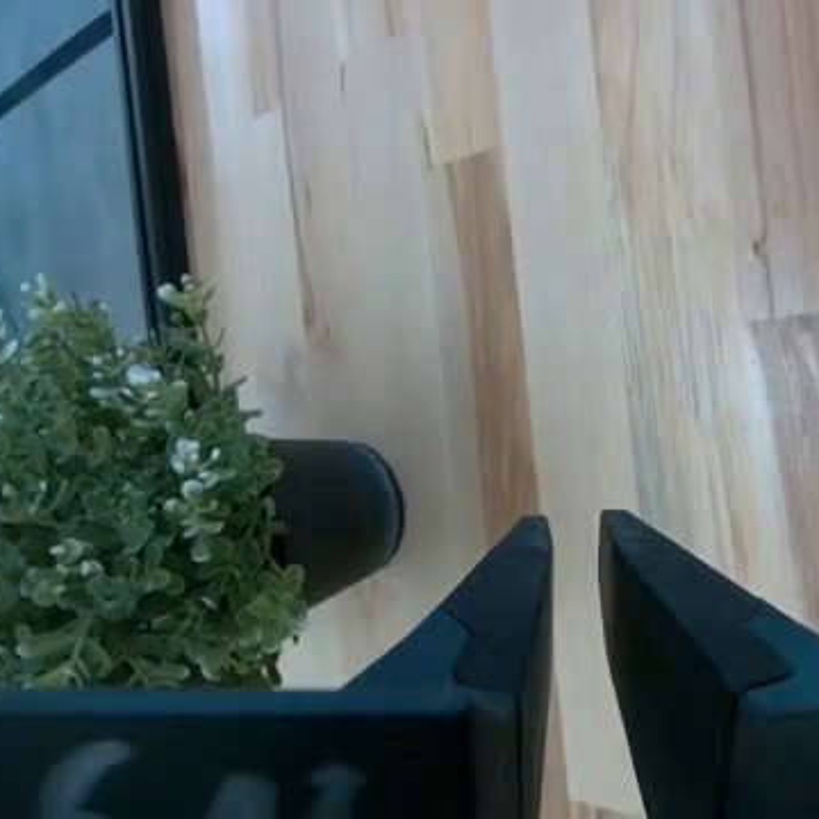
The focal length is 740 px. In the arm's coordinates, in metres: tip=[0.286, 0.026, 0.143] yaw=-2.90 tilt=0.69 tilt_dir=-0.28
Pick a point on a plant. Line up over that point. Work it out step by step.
Plant: pixel (35, 526)
Where the gripper would land: (817, 464)
Offset right in the picture: about -0.163 m
Offset up in the picture: about -0.012 m
Picture right, in the arm's axes = (cos(yaw), sin(yaw)) = (cos(-2.90), sin(-2.90)) = (-0.971, -0.239)
Picture up, in the arm's axes = (-sin(yaw), cos(yaw)) = (0.239, -0.971)
Move = offset right * picture right + offset up * picture up = -0.163 * (-0.971, -0.239) + (-0.012) * (0.239, -0.971) = (0.155, 0.051) m
Target = tip + move = (0.286, 0.026) + (0.155, 0.051) = (0.441, 0.077) m
Length of the move = sqrt(0.155^2 + 0.051^2) = 0.163 m
Lined up already (within 0.02 m)? 0.163 >= 0.02, so no
